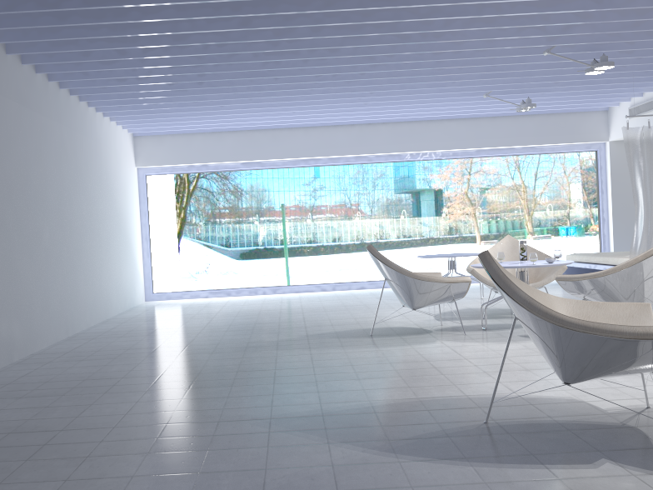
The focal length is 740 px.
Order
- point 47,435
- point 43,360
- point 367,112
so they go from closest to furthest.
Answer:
point 47,435, point 43,360, point 367,112

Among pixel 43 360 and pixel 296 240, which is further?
pixel 296 240

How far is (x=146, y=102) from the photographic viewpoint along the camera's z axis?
8.34 m

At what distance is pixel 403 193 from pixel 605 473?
1038 cm

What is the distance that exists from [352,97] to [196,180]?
460cm

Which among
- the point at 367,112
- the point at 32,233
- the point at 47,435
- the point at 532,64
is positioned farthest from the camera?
the point at 367,112

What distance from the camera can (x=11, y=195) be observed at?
5792mm

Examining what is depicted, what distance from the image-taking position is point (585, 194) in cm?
1296

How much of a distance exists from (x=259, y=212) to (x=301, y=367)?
26.3 ft

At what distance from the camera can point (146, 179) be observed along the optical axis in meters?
11.0

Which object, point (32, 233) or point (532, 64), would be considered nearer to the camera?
point (32, 233)

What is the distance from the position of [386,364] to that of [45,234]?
3.53 m

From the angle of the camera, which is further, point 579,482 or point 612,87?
point 612,87

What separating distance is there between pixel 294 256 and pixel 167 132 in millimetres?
3201

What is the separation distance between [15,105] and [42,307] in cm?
174

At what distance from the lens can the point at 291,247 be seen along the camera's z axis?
12.7 meters

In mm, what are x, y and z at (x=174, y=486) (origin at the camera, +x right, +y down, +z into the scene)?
(-541, 859, 2593)

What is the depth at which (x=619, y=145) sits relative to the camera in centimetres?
1116

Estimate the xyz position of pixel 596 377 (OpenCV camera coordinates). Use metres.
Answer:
(1.06, 0.52, 2.94)

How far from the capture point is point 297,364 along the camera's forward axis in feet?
16.3

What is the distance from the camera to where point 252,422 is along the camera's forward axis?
3.46 m

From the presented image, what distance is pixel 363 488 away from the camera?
2.50m

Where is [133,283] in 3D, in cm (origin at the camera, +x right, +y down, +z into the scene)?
(-270, 54, 1020)
